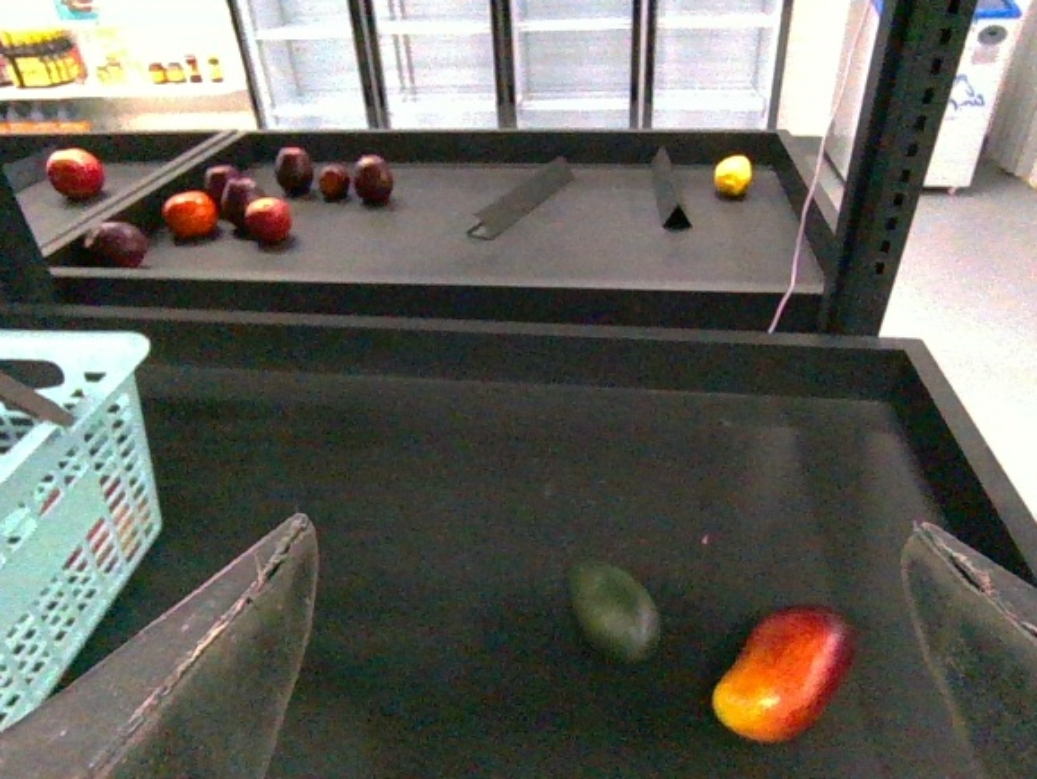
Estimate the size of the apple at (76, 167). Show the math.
Real size ≈ 10.2 cm
Endpoints: (76, 149), (76, 200)
Size in the image = 200 − 149 = 51 px
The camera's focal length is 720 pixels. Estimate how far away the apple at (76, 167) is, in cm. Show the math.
Distance = focal length × real size ÷ size in the image = 720 × 10.2 ÷ 51 = 144.0 cm
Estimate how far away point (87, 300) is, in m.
1.001
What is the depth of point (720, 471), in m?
0.710
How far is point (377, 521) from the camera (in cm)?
65.9
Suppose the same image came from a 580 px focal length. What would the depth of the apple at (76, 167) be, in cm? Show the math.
Distance = focal length × real size ÷ size in the image = 580 × 10.2 ÷ 51 = 116.0 cm
